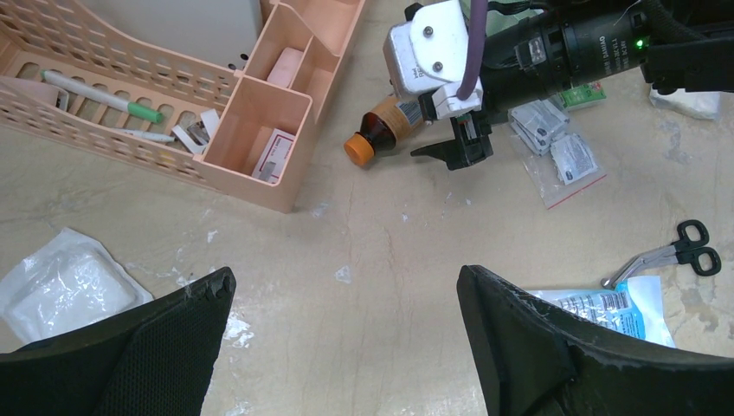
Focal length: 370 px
The straight-line distance between the gripper tips and the scissors at <686, 250> is four hundred thirty-eight millimetres.
Relative to my fingers, the brown bottle at <393, 119> is on my right.
The peach organizer at <57, 38> lies to the gripper's left.
Moving straight along its axis, the tool tip reaches the level of the peach organizer at <57, 38> after two hundred sixty-six millimetres.
The axial distance from the jaws to the brown bottle at <393, 119> is two hundred twenty-eight millimetres.
